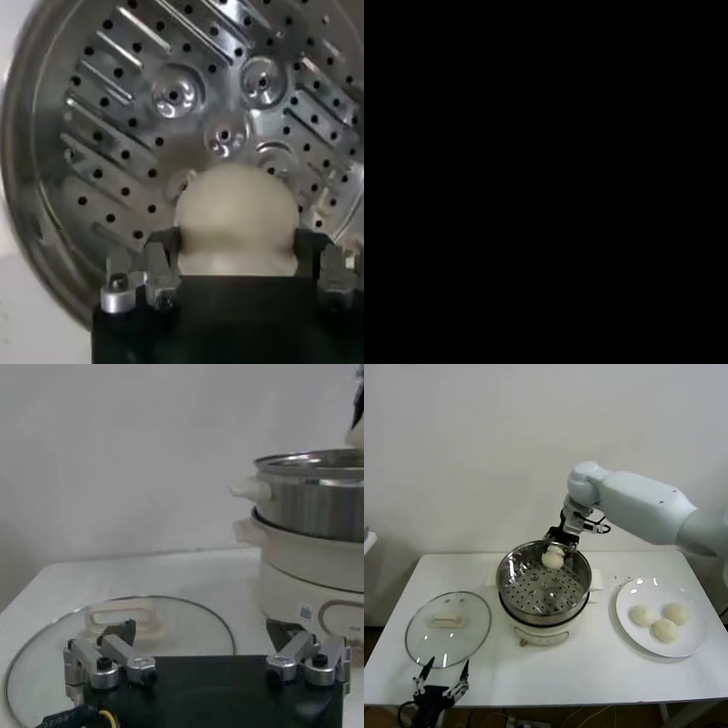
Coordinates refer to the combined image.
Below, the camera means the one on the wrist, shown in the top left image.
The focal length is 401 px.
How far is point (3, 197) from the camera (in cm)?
21.1
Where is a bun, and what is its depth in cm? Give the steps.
Pixel: (235, 220)
Opposite edges: (175, 219), (299, 219)
Size in pixels = 299 - 175 = 124 px
Real size ≈ 7.3 cm
Depth = focal length × real size / size in pixels = 401 × 7.3 / 124 = 23.6 cm
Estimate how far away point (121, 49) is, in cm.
28.5
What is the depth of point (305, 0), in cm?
32.4
